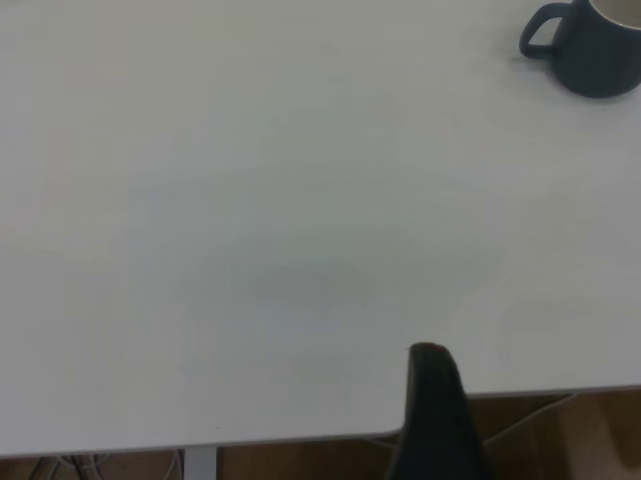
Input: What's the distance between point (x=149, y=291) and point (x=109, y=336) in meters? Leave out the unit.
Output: 0.044
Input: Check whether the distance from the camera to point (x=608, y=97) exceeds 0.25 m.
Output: yes
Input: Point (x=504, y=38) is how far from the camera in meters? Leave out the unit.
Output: 0.599
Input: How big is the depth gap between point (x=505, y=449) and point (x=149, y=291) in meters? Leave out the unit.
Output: 0.848
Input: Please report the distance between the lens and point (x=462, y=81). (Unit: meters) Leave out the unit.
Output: 0.576
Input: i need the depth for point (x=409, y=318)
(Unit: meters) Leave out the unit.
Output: 0.476
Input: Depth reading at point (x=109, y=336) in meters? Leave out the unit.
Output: 0.468
